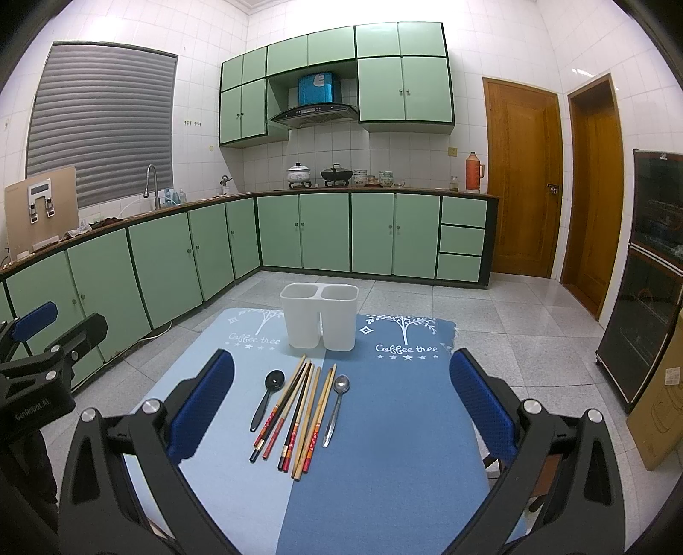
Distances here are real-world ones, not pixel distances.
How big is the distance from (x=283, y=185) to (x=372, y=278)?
4.880 feet

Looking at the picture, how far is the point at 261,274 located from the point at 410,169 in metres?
1.793

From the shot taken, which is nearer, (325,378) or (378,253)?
(325,378)

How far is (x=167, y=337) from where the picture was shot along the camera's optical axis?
4.650ft

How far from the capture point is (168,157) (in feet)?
5.858

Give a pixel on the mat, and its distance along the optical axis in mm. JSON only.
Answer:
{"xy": [384, 448], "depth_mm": 310}

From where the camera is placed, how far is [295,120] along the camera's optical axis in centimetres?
216.5

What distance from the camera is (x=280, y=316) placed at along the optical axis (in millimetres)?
668

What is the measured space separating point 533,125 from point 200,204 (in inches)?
122.77

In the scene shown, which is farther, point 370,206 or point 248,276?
point 248,276

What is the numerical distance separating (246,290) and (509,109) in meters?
3.052

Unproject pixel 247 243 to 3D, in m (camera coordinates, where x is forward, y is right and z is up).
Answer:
(2.324, -0.885, 0.330)

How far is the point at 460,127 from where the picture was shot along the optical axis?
2.022 m

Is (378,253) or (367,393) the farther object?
(378,253)

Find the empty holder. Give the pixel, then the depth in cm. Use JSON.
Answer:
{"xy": [319, 318], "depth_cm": 52.9}

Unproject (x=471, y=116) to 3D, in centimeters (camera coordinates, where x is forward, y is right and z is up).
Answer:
(194.2, 125.6, 157.6)

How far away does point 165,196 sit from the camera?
184.5 centimetres

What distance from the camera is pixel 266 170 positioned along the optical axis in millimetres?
2773

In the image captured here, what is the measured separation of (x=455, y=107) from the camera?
1960mm
